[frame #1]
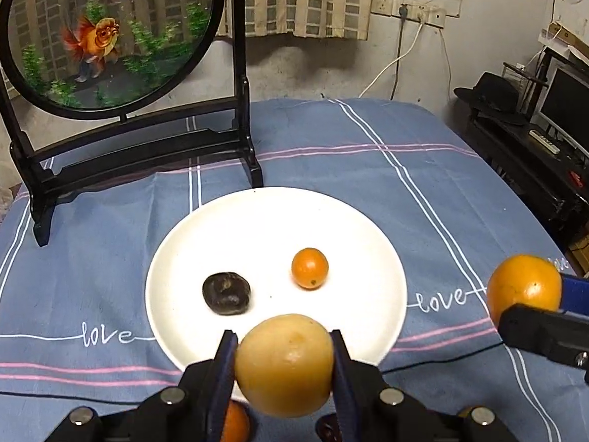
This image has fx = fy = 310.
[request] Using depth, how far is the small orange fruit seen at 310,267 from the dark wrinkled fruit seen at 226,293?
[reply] approx 8.3cm
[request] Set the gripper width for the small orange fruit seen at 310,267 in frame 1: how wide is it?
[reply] roughly 3.7cm
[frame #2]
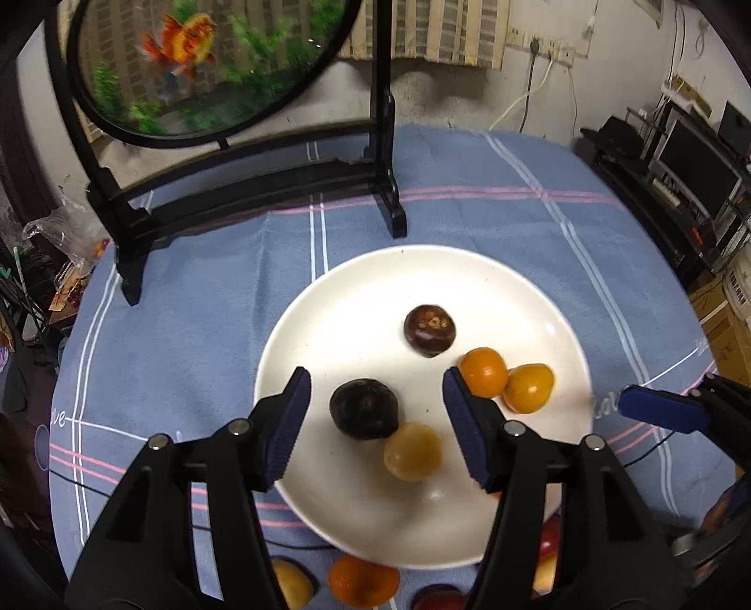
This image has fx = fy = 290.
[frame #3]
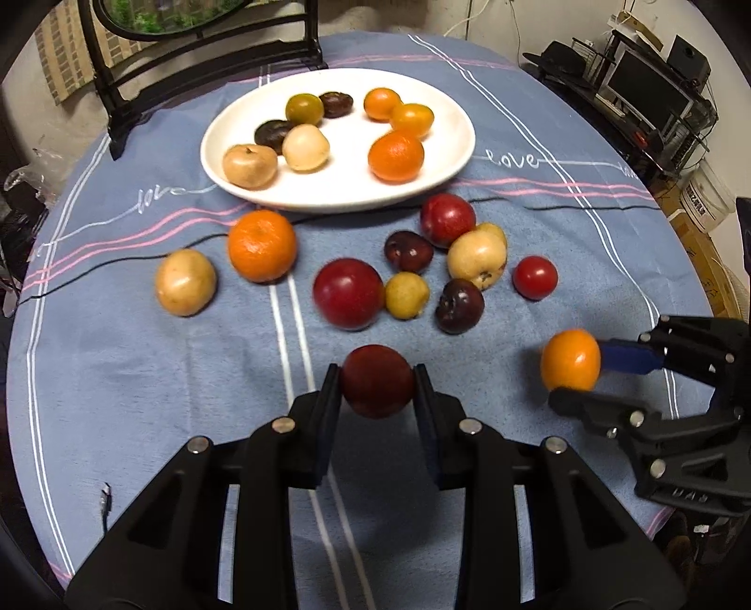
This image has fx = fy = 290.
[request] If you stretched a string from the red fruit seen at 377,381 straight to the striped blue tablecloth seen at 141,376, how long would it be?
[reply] Somewhere around 16.6cm.
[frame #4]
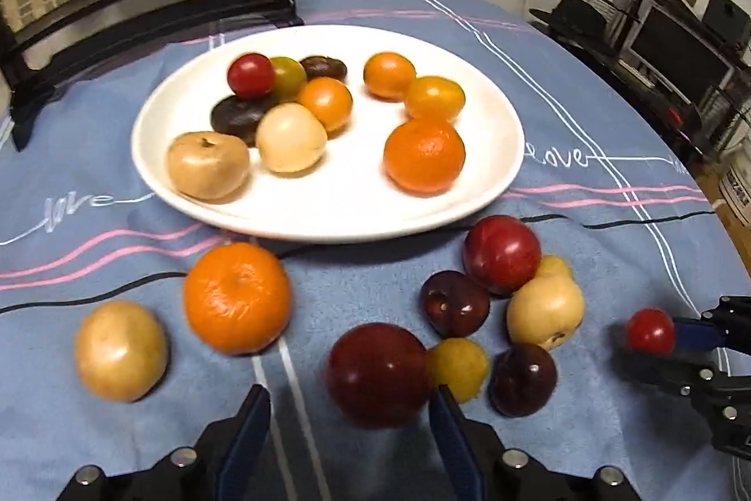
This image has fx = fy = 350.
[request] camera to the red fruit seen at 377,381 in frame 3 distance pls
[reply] 10.5cm or so.
